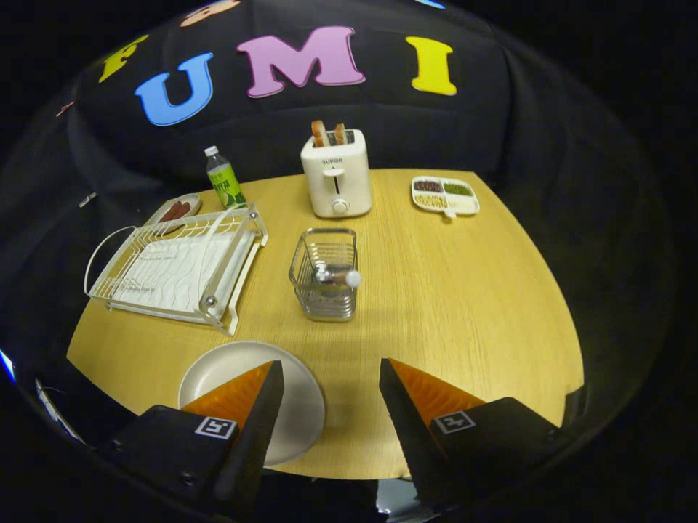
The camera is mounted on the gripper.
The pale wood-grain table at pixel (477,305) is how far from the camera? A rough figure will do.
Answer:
30 cm
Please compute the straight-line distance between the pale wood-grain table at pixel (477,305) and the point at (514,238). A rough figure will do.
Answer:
22 cm
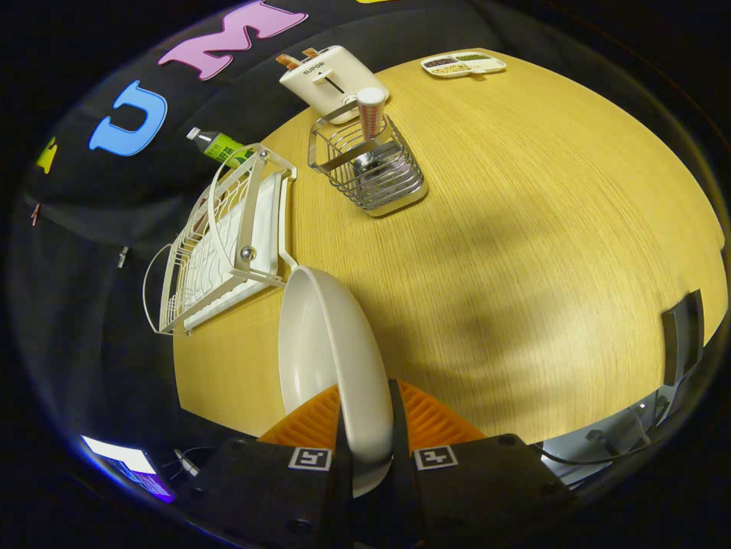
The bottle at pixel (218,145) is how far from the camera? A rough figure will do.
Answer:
38 cm
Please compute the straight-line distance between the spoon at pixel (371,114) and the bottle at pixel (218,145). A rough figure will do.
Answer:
45 cm
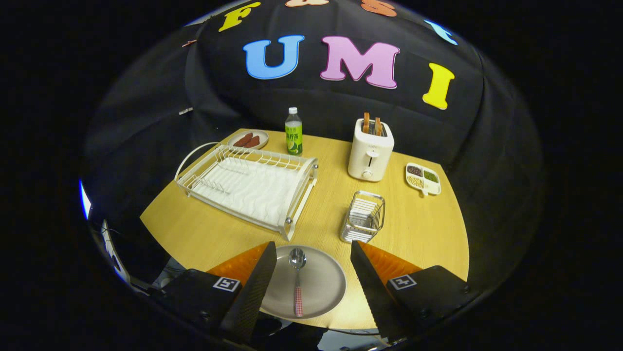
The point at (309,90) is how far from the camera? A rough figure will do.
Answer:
63 cm
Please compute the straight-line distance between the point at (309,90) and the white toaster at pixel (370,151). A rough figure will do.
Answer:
48 cm
